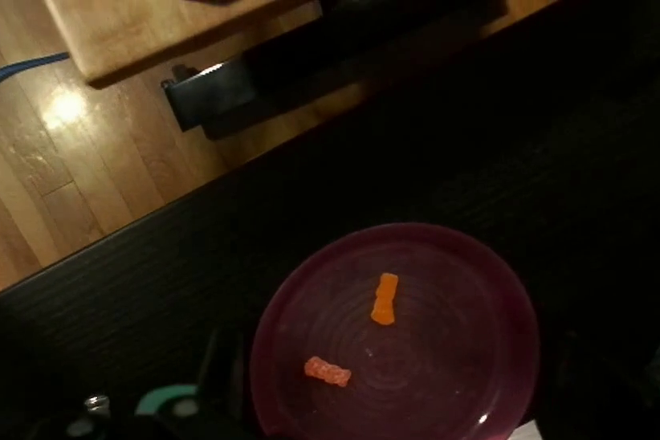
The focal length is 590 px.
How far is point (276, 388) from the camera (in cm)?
38.2
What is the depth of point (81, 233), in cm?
108.8
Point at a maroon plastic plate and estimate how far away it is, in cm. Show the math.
Position in the image: (426, 412)
Edge pixels: (280, 287), (521, 417)
Size in the image = sqrt((521 - 280)**2 + (417 - 287)**2) = 274 px
Physical size ~ 18.1 cm
Distance = focal length * physical size / size in the image = 590 * 18.1 / 274 = 39.0 cm
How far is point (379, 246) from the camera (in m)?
0.368
